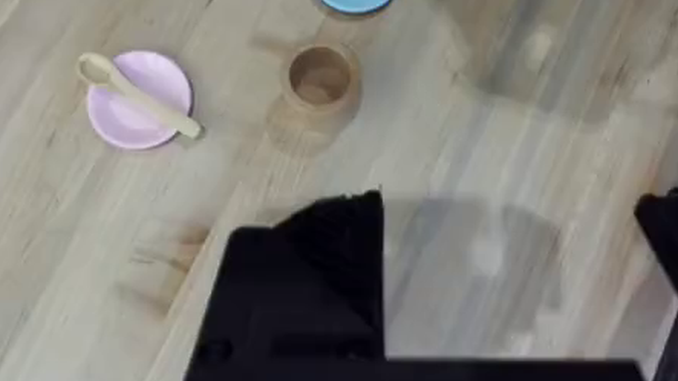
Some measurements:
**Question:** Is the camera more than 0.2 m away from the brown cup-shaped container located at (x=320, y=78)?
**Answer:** Yes

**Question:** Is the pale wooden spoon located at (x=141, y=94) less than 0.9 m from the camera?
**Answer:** Yes

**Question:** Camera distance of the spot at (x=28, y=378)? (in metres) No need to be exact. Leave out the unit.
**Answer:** 0.43

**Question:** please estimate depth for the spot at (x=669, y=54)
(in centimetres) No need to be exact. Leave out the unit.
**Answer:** 45

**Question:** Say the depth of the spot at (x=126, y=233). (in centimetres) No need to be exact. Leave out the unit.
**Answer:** 44

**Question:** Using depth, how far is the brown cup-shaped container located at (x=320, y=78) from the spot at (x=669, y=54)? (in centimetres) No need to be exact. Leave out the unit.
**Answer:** 30

